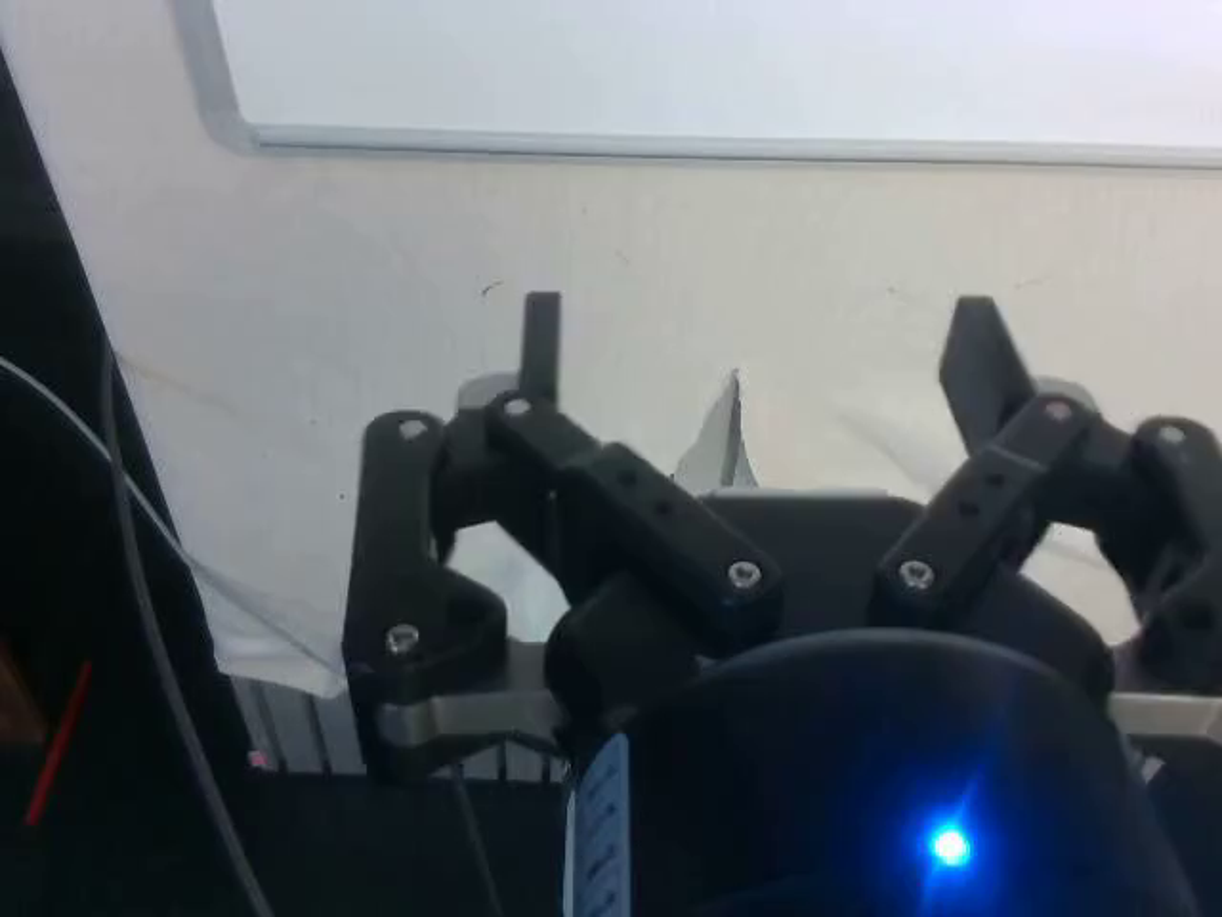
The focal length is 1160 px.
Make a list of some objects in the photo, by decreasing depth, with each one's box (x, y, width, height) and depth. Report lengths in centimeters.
red stick: [25, 661, 67, 166]; 109.3 cm
whiteboard: [214, 0, 1008, 164]; 54.3 cm

